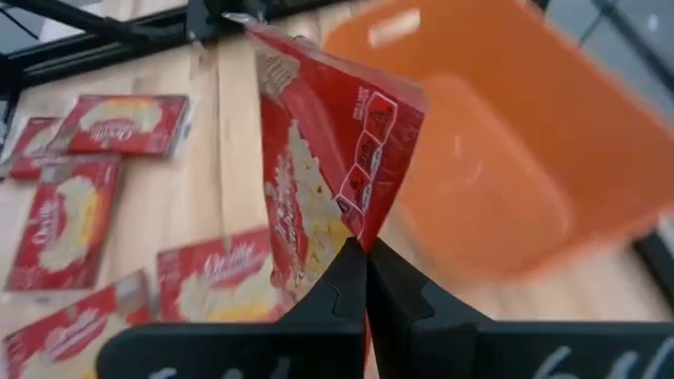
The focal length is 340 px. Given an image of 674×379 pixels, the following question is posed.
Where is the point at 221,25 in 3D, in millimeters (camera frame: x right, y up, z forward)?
(-175, 255, 523)

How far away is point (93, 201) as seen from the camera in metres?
0.416

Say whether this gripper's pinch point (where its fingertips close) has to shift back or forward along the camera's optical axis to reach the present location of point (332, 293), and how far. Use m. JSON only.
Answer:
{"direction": "back", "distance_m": 0.041}

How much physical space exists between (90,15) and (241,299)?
0.465 metres

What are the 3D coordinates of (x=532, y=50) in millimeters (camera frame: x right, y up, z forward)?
(181, 130, 311)

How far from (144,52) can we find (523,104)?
1.825 ft

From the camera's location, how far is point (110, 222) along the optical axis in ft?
1.357

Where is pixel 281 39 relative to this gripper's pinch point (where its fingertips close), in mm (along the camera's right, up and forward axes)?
(-30, 74, 15)

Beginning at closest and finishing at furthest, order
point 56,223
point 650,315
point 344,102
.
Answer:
point 344,102 → point 650,315 → point 56,223

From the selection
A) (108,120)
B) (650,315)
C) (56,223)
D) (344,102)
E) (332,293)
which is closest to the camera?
(332,293)

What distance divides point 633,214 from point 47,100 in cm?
76.1

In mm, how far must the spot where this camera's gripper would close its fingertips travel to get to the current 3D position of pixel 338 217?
14

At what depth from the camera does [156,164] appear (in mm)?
447

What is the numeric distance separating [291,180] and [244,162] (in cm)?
30.5

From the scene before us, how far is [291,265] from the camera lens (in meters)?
0.163

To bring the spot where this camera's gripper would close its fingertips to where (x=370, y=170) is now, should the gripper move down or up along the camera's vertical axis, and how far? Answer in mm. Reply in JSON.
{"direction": "up", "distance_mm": 24}

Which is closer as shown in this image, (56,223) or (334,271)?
(334,271)

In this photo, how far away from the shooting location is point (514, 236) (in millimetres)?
334

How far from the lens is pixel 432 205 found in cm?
36.1

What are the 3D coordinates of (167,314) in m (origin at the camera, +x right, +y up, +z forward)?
(-0.167, -0.123, 0.338)

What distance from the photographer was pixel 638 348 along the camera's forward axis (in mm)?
36

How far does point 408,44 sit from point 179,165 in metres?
0.318

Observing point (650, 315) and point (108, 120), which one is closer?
point (650, 315)

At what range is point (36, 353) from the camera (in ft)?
1.120

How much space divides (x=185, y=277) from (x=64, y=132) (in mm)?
320

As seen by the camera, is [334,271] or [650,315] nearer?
[334,271]

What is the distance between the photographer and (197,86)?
19.97 inches
